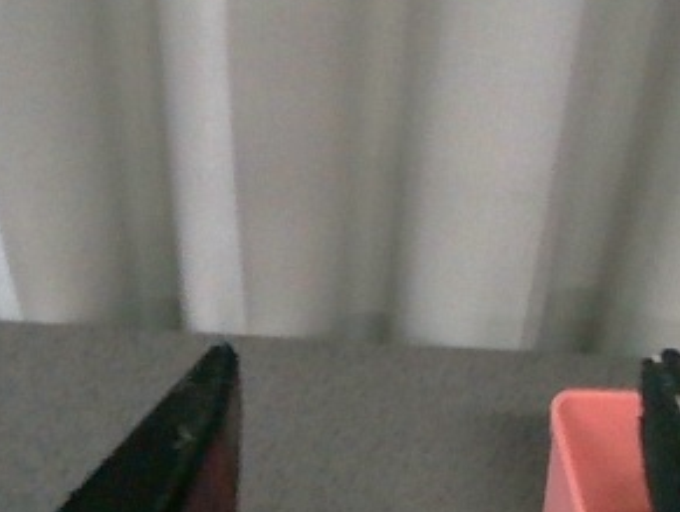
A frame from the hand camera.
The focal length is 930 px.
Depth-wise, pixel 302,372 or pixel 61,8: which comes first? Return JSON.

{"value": "pixel 61,8"}

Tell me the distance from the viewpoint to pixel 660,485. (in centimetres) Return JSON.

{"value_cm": 9.5}

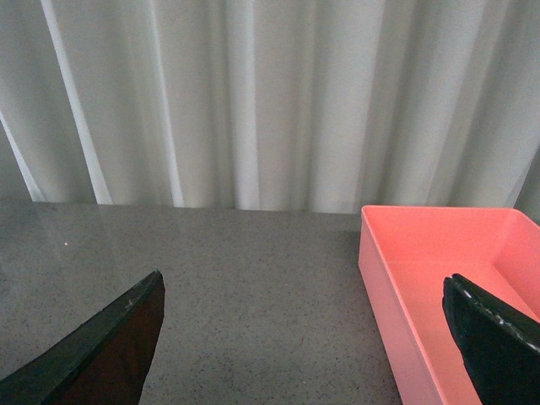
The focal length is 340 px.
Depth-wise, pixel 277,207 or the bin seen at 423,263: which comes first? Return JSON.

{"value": "bin seen at 423,263"}

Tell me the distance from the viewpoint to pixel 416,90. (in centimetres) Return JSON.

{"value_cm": 58.7}

